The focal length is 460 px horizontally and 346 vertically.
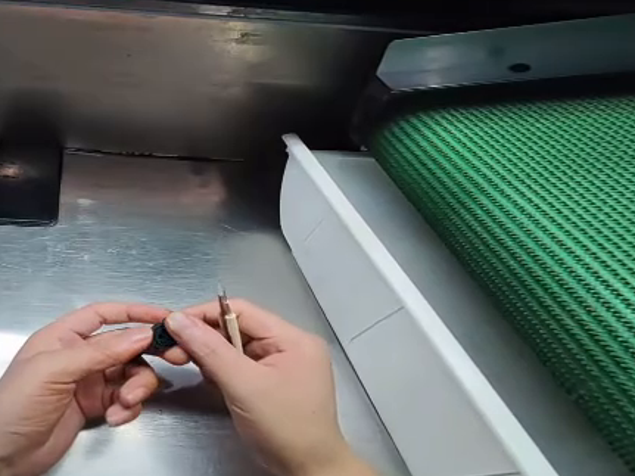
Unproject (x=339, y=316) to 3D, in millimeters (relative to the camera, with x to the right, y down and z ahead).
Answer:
(16, 87, 444)

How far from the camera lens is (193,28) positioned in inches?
16.33

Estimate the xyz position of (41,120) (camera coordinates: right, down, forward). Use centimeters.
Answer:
(-30.6, -19.3, 48.3)

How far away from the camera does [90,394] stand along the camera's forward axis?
272 mm

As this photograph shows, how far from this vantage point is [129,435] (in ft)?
0.976

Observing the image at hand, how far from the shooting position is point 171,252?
1.464 feet

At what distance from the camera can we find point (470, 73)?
49.7 cm

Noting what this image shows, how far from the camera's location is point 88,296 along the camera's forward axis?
36.8cm

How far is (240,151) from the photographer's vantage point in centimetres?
61.1

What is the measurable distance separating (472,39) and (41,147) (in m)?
0.423

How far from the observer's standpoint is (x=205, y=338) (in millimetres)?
270

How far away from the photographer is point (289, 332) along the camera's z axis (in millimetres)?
297

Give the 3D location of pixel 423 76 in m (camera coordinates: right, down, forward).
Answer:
(0.081, -0.184, 0.483)
